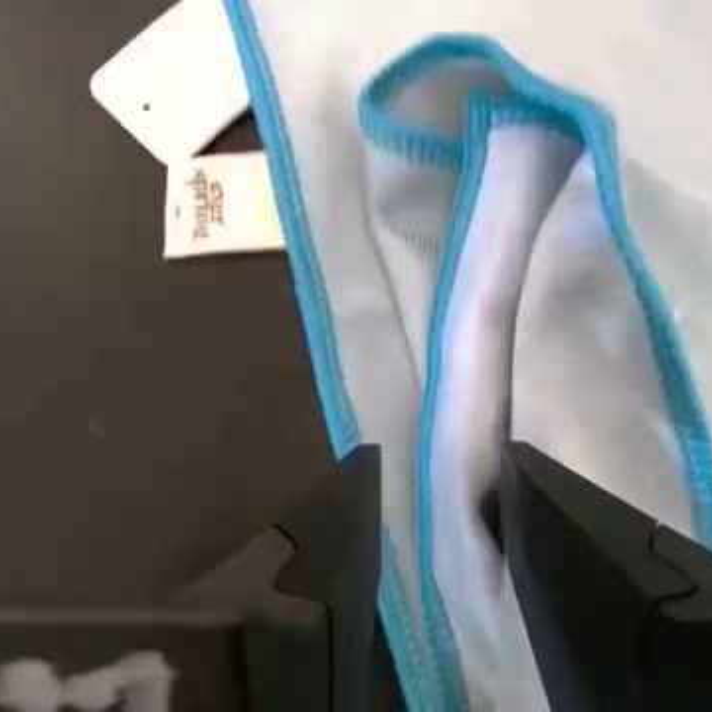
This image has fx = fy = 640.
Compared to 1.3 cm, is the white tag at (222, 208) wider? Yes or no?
yes

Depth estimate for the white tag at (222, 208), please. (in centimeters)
15.5 cm

